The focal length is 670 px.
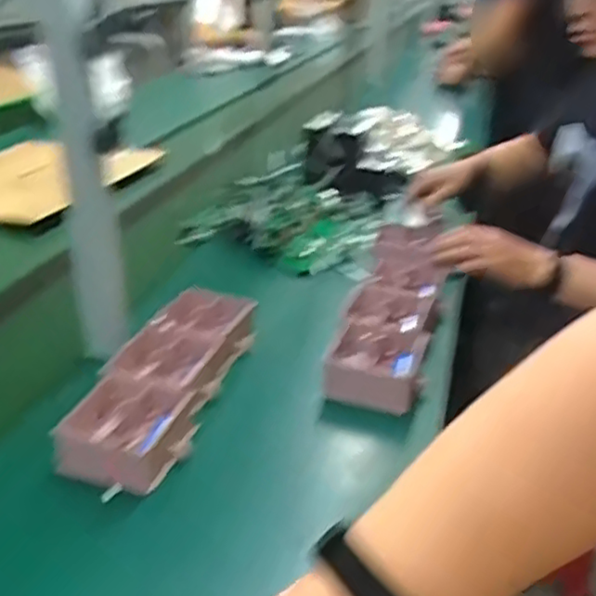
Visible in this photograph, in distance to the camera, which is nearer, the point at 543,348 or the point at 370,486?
the point at 543,348

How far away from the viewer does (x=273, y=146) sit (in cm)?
226.9

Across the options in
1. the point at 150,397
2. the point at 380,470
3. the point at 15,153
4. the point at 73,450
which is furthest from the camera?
the point at 15,153

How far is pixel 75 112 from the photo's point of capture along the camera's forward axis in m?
0.710

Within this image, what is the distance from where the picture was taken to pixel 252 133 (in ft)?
7.403

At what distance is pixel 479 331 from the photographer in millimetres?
1225

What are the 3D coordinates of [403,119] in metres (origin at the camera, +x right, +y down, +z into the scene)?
(0.266, -0.451, 1.685)

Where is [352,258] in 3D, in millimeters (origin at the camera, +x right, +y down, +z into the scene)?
(87, -63, 1064)

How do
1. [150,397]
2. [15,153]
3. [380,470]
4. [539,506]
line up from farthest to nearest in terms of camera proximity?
1. [15,153]
2. [380,470]
3. [150,397]
4. [539,506]

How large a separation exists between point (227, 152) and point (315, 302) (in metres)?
1.350

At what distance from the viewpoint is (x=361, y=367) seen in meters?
0.780

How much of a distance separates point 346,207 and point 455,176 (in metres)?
0.215

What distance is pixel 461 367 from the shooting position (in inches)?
49.31

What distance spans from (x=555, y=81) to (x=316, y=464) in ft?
2.918

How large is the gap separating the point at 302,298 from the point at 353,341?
28.2cm

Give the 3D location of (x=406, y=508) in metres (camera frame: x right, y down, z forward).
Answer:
(0.050, 0.098, 0.311)

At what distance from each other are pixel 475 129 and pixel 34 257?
184.6cm

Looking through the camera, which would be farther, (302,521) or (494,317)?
(494,317)

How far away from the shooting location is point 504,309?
46.73 inches

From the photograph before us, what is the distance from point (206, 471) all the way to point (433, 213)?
62.0 centimetres

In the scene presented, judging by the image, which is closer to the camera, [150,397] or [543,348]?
[543,348]

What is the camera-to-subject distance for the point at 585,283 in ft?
2.878

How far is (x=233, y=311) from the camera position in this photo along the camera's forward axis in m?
0.863
